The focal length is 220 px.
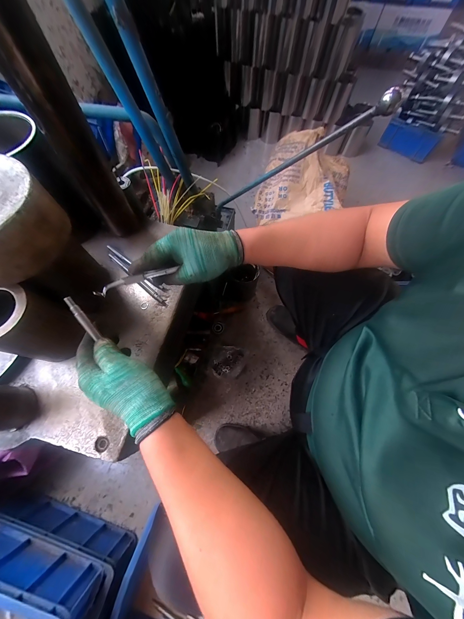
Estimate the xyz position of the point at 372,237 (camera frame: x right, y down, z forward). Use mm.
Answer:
(225, -115, 345)

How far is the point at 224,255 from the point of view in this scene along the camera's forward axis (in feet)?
1.034

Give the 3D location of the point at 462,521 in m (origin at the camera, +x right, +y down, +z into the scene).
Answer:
(0.164, 0.151, 0.154)

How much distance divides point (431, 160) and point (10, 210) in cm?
187.1

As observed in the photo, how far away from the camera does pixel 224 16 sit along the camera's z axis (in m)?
1.014

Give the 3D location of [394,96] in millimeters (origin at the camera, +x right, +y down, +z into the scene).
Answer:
(219, -287, 292)

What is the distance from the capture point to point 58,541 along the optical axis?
1.715 ft

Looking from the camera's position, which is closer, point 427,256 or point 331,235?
point 427,256

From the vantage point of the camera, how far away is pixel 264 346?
33.25 inches

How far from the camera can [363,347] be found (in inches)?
12.38

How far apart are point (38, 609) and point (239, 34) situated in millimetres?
2005

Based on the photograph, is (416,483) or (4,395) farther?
(4,395)

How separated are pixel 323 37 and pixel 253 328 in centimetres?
132.2

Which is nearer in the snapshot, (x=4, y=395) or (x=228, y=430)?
(x=4, y=395)

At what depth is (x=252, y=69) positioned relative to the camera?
3.678ft

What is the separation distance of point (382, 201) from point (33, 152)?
1.686m

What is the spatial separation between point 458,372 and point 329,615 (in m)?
0.253

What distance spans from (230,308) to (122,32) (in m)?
0.704

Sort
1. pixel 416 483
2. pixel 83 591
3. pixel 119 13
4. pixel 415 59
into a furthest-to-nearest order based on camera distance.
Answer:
1. pixel 415 59
2. pixel 83 591
3. pixel 119 13
4. pixel 416 483

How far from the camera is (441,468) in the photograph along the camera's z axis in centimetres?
17.8

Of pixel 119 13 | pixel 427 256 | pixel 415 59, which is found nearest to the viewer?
pixel 427 256

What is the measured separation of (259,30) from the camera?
1025 mm

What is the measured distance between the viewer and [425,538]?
16.6 centimetres
